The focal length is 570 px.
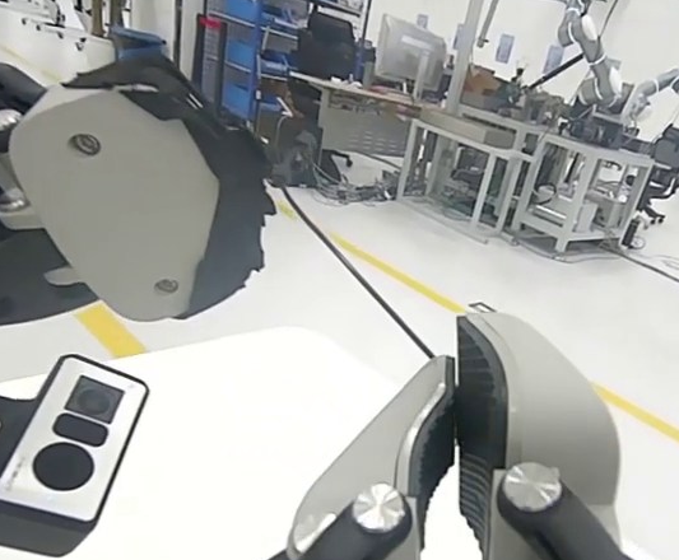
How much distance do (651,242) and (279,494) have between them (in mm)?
5278

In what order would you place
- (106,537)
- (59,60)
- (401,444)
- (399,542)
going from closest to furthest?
1. (399,542)
2. (401,444)
3. (106,537)
4. (59,60)

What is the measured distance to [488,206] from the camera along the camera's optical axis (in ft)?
14.616

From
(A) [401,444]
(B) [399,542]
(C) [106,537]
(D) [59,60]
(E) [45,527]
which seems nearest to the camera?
(B) [399,542]

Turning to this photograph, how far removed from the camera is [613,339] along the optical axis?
2.759m

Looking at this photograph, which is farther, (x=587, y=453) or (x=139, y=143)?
(x=139, y=143)

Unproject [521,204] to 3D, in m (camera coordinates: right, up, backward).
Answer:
(1.383, 0.548, -4.141)

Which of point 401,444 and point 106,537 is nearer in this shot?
point 401,444

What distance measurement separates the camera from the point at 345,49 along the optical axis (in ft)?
15.092

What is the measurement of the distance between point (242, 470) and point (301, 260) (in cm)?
250.8

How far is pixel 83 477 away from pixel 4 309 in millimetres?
83

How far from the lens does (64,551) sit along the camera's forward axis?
0.691ft

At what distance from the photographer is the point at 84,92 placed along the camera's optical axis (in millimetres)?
137

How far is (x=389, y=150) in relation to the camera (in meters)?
4.610

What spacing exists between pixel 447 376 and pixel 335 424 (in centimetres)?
53.9

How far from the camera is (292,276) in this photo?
9.279 feet

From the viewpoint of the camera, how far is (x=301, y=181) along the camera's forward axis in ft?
14.083

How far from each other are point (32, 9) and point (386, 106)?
13.369 ft

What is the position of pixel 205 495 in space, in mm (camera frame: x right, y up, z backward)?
(-113, -194, -512)

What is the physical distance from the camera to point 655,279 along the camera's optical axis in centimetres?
385.7

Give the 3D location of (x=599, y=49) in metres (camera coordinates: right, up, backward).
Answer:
(1.673, 1.458, -3.540)

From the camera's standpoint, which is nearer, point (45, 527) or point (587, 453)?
point (587, 453)

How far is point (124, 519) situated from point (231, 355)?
0.935ft
